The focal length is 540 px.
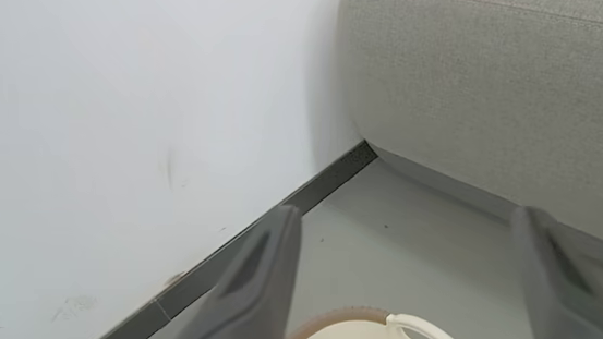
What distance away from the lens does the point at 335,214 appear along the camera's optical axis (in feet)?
2.603

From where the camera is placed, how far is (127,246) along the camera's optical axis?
26.35 inches

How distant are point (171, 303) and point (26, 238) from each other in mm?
199

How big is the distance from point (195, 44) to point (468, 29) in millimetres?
302

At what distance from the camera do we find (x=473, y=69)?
501 mm

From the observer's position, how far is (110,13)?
563 mm

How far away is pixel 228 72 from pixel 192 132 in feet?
0.267

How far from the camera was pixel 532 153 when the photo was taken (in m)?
0.488

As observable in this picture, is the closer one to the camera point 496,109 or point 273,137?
point 496,109

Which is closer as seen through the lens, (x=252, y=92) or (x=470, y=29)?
(x=470, y=29)

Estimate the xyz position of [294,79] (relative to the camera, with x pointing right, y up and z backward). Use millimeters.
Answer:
(-7, 118, -715)

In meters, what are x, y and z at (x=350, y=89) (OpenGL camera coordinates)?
(0.064, 0.104, -0.705)

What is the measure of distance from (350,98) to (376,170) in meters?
0.163

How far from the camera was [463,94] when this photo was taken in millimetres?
526

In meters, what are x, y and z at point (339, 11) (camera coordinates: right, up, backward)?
(0.047, 0.198, -0.669)

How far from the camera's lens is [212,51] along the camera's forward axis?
25.04 inches

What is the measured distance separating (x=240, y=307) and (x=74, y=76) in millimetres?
539

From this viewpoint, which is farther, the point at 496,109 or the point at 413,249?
the point at 413,249

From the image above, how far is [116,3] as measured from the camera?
561 millimetres

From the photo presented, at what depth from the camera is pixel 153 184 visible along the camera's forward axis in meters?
0.658

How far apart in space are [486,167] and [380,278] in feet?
0.681
